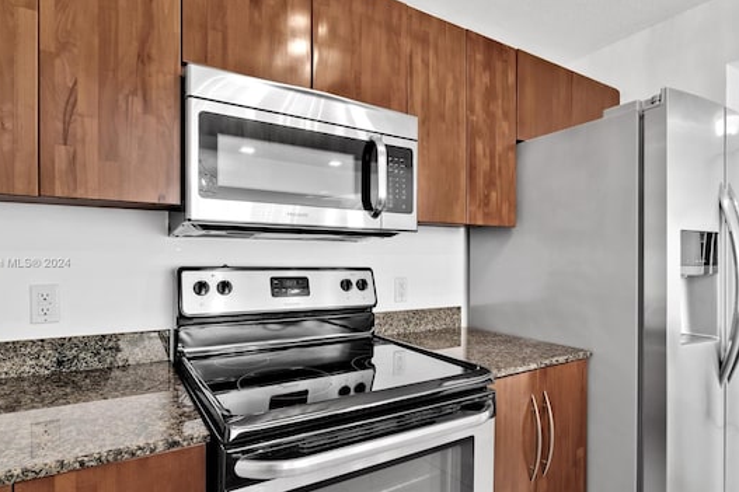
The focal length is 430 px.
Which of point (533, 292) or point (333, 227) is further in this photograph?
point (533, 292)

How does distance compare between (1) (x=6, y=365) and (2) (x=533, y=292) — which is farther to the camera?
(2) (x=533, y=292)

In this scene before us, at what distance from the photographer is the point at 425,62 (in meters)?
1.78

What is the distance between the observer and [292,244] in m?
1.77

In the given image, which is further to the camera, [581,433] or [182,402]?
[581,433]

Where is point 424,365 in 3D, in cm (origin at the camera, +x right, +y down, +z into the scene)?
(18, 40, 145)

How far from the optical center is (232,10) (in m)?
1.33

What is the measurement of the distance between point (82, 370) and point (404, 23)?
5.51 feet

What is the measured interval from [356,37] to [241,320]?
1109mm

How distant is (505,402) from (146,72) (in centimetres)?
151

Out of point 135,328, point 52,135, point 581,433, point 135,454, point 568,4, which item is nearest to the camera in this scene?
point 135,454

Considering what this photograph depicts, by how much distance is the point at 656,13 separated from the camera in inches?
102

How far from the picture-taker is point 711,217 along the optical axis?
1.69 meters

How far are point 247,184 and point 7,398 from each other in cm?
84

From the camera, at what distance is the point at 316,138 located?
4.65ft

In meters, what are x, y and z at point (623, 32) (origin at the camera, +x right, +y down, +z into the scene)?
(1.52, -1.28, 2.78)

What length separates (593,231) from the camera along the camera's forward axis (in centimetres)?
178

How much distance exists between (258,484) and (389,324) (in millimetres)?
1161

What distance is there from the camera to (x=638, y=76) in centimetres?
277

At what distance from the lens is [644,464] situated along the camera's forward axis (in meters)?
1.57

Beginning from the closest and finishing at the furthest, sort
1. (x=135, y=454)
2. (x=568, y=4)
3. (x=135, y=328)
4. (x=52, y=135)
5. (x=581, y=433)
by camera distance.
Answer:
(x=135, y=454)
(x=52, y=135)
(x=135, y=328)
(x=581, y=433)
(x=568, y=4)

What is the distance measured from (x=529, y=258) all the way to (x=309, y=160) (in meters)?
1.16

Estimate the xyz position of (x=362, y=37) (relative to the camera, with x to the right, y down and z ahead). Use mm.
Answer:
(-30, -754, 1605)
